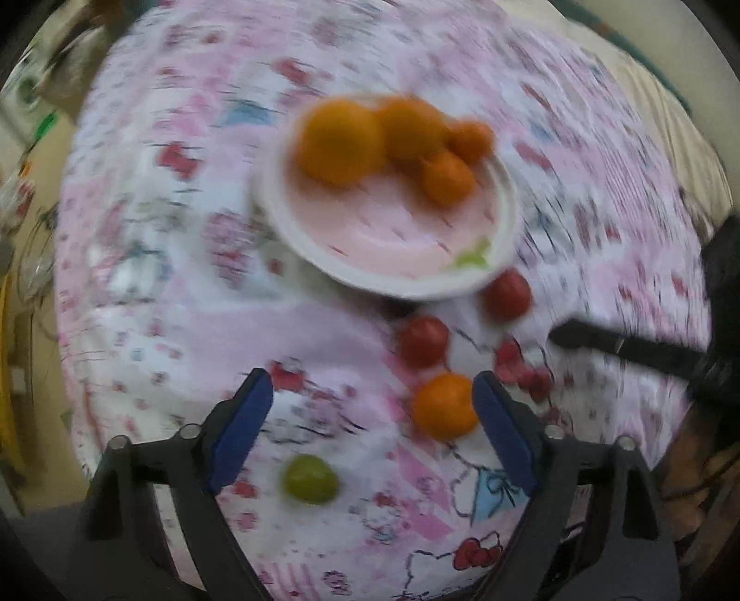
How far off is point (390, 233) from whoever took this picture? Tell me briefly. Answer: About 19.9 centimetres.
How far off is point (229, 254) from whoever took this picture? Tell me briefly. Answer: About 16.3 centimetres.
How far off is point (431, 431) from whoever took this picture? Tell me briefly. Answer: About 14.8 centimetres.
How far off is point (245, 210) from whoever took this picture? Tell me briefly. Answer: About 17.3 centimetres.
How far off is point (397, 480) from whoever took this picture? Tell me briefly. Answer: About 14.7 centimetres.
How far off is point (460, 492) from whoever took this picture? Tell me briefly. Answer: About 14.5 centimetres.
Could you work out the distance between point (460, 492) and point (390, 233)? Tell me briefly. Answer: Approximately 18.5 centimetres.
